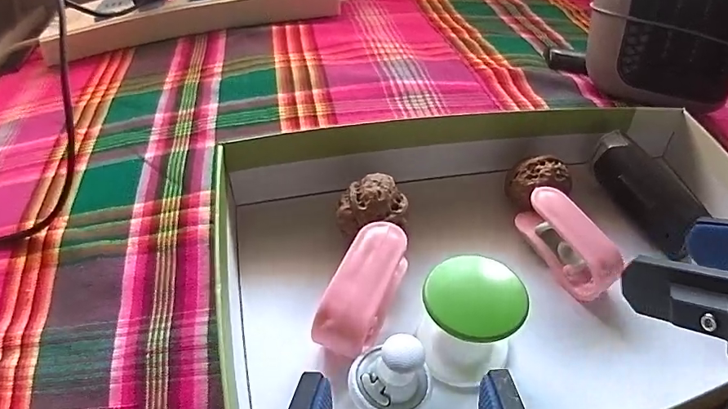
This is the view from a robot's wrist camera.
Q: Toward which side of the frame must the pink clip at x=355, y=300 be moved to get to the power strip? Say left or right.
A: left
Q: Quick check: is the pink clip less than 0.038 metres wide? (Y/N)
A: Y
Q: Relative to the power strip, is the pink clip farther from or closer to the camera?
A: closer
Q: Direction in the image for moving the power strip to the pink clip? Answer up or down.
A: down
